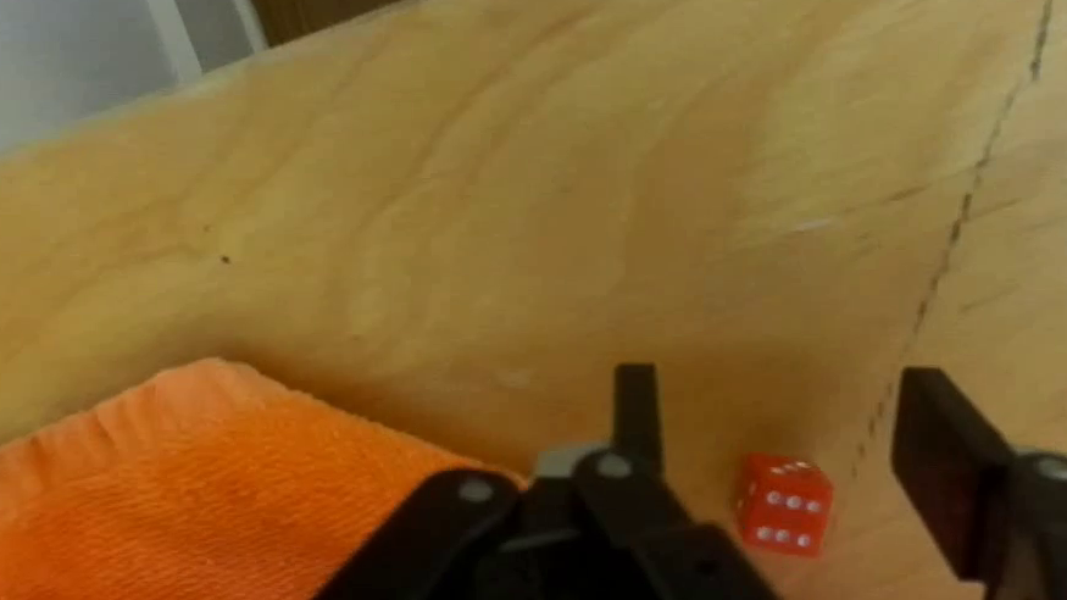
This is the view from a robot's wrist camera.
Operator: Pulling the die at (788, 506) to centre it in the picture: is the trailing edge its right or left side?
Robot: Right.
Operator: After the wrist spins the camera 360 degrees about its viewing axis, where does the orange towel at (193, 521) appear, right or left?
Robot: Left.
